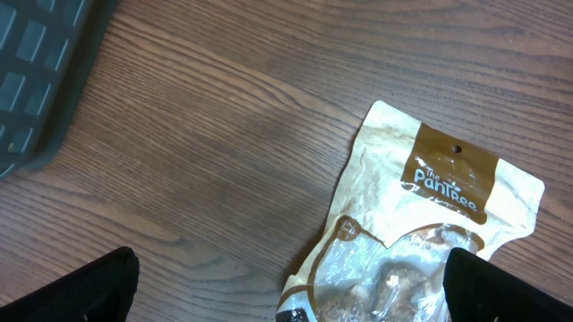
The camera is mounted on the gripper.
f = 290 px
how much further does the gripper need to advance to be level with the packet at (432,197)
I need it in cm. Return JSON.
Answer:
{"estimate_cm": 11.4}
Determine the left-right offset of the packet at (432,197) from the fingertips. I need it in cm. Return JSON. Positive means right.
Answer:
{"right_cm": 11.0}
